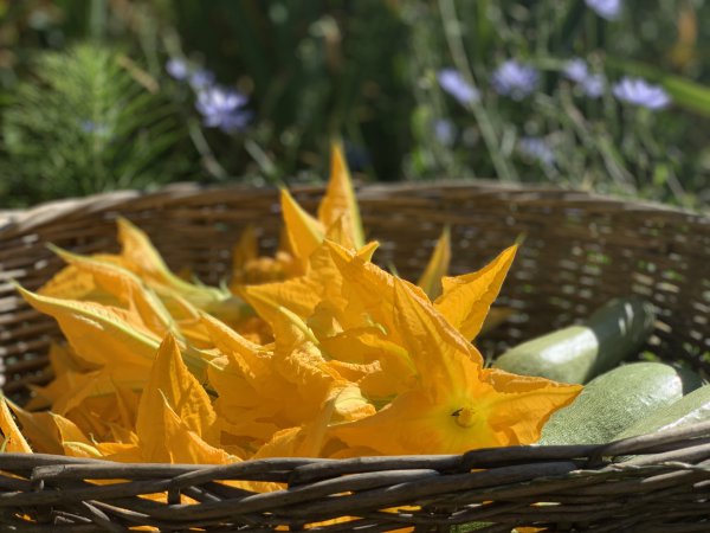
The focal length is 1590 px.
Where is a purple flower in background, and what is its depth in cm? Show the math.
Position in the image: (641, 94)
Edge pixels: (614, 85), (670, 102)
Apparent span = sqrt((670 - 614)**2 + (102 - 85)**2) = 59 px
Real span ~ 3.5 cm
Distance = focal length * real span / apparent span = 1590 * 3.5 / 59 = 94.3 cm
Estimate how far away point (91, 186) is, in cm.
91.0
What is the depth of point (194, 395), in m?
0.62
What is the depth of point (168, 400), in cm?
61.4
